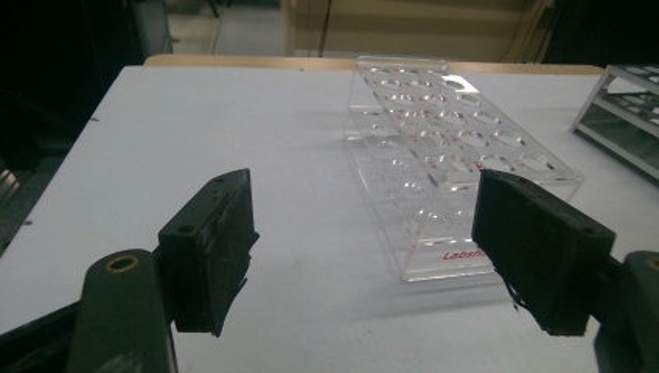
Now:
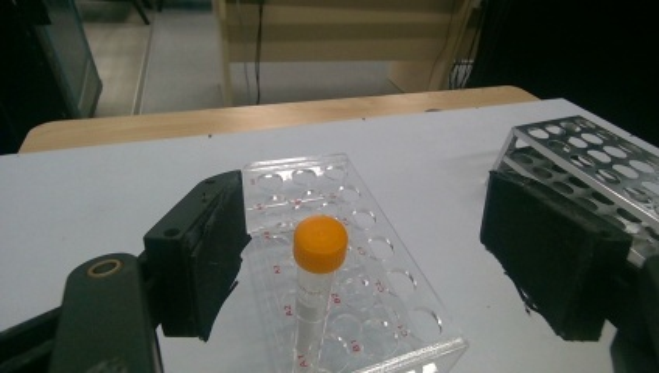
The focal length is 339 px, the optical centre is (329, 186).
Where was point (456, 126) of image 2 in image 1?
[535, 86]
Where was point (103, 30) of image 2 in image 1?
[178, 20]
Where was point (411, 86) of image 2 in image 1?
hidden
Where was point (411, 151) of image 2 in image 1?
[490, 99]
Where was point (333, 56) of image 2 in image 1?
[394, 49]
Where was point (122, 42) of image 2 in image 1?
[193, 31]
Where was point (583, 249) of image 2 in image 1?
on the gripper
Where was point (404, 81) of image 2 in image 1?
hidden
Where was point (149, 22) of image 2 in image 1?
[219, 15]
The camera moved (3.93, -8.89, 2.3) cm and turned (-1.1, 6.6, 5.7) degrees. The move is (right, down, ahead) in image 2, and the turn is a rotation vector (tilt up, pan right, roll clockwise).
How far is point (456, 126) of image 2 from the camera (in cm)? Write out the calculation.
In image 1: (535, 86)
Lens distortion: small
With the camera's turn undone = (535, 86) rotated by (1.1, -6.6, -5.7) degrees = (476, 68)
Parallax in y = 68 − 126 = -58 px
Pixels from centre = 68 − 186 = -118 px
Depth = (focal length × move down − pixels from centre × move ahead) / parallax = (339 × (-8.89) − (-118) × 2.3) / (-58) = (-3013.71 − (-271.4)) / (-58) = -2742.31 / (-58) = 47.3 cm
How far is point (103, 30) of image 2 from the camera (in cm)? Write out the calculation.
In image 1: (178, 20)
Lens distortion: small
With the camera's turn undone = (178, 20) rotated by (1.1, -6.6, -5.7) degrees = (109, 20)
Parallax in y = 20 − 30 = -10 px
Pixels from centre = 20 − 186 = -166 px
Depth = (focal length × move down − pixels from centre × move ahead) / parallax = (339 × (-8.89) − (-166) × 2.3) / (-10) = (-3013.71 − (-381.8)) / (-10) = -2631.91 / (-10) = 263.2 cm
